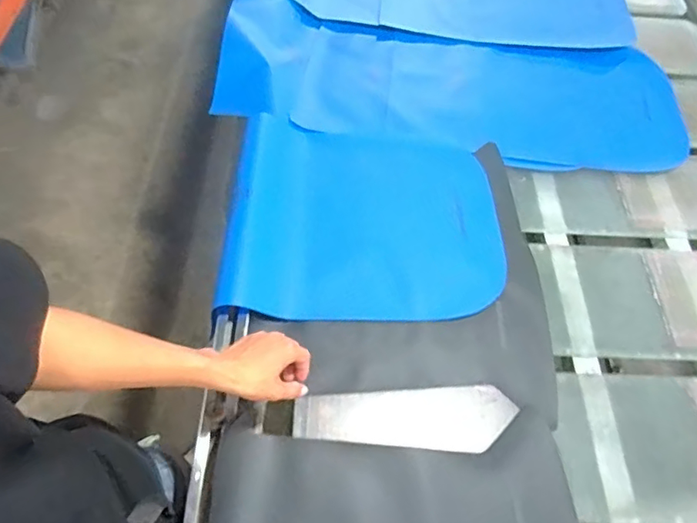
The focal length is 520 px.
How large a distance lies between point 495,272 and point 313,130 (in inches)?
17.07

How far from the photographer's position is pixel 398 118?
40.95 inches

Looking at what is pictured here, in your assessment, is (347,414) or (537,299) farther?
(537,299)

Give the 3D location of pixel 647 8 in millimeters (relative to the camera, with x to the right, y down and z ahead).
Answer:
(771, -654, 1357)

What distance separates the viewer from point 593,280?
2.870 feet

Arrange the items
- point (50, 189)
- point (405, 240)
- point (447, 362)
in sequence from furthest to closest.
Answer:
1. point (50, 189)
2. point (405, 240)
3. point (447, 362)

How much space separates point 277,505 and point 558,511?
0.349 meters

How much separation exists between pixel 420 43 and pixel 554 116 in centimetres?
35.1

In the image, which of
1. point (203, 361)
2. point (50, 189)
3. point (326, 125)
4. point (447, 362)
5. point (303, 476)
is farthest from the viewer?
point (50, 189)

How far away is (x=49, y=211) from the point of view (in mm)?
1908

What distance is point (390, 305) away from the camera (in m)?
0.822

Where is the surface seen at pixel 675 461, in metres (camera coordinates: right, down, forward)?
(0.440, 0.270, 0.715)

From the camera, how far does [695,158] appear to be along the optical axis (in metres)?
1.047

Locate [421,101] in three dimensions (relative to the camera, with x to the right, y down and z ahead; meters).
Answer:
(0.150, -0.329, 1.076)

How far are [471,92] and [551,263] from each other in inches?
16.68

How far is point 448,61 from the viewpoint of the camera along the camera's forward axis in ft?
3.801

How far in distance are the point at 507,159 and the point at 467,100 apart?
16.7 centimetres

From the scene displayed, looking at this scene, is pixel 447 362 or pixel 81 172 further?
pixel 81 172

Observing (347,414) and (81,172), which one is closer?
(347,414)

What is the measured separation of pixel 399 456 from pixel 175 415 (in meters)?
0.944

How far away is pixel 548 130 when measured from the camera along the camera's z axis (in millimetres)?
1038

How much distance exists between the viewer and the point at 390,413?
2.406 feet

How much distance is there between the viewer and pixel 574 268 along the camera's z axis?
887mm
